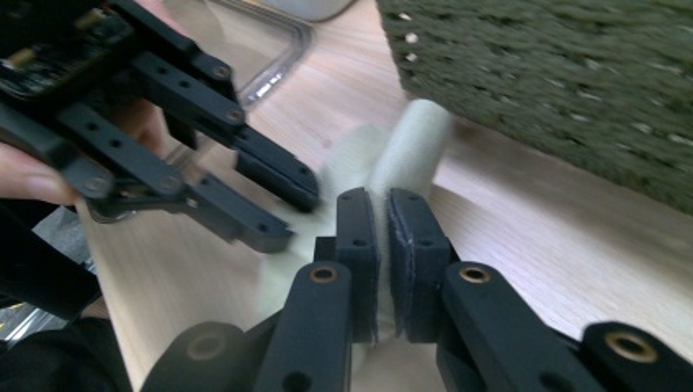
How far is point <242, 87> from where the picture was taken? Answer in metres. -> 0.259
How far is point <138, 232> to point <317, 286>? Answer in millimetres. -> 200
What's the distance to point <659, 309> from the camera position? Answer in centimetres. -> 10.8
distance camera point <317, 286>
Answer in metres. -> 0.063
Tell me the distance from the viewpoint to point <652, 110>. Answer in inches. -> 4.0
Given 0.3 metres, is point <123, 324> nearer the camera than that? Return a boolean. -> True
